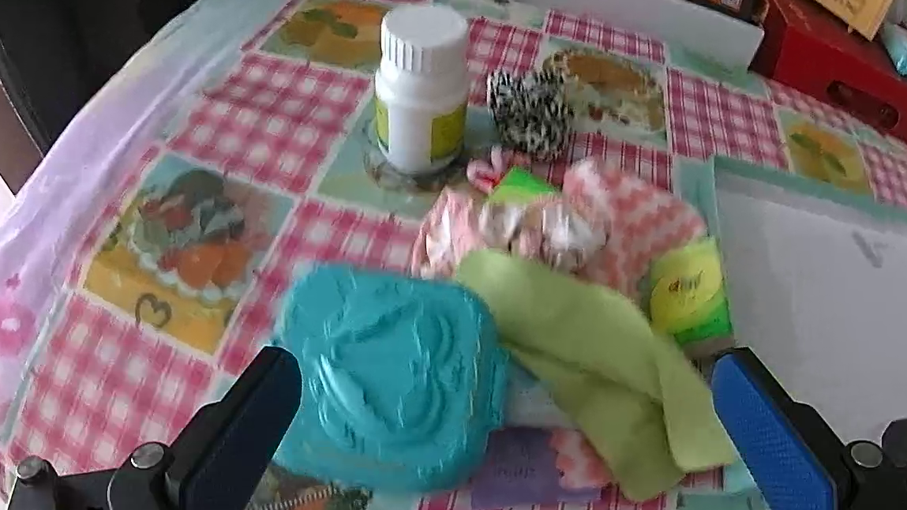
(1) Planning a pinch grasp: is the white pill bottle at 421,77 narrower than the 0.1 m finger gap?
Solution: yes
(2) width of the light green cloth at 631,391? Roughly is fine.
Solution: My estimate is 0.05 m.
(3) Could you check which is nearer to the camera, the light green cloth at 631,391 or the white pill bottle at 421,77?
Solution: The light green cloth.
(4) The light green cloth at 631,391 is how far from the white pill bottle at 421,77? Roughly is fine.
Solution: Close to 0.19 m.
